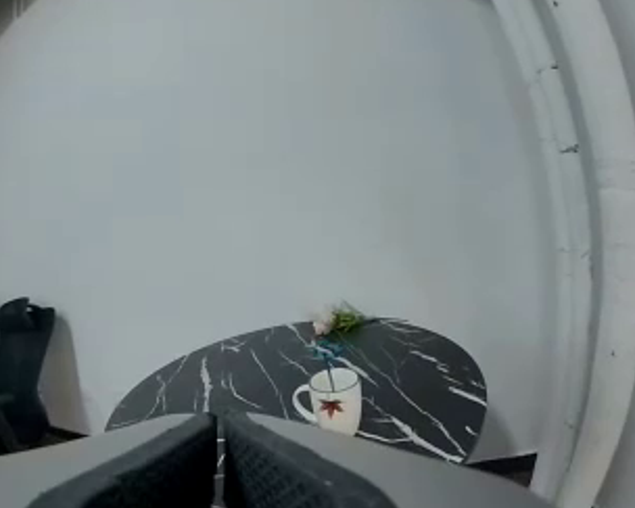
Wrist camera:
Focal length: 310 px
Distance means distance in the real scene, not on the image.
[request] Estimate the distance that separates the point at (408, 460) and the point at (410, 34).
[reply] About 121.8cm
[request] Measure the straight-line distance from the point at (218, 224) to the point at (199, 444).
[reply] About 110.0cm
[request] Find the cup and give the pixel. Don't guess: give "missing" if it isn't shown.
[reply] (331, 402)
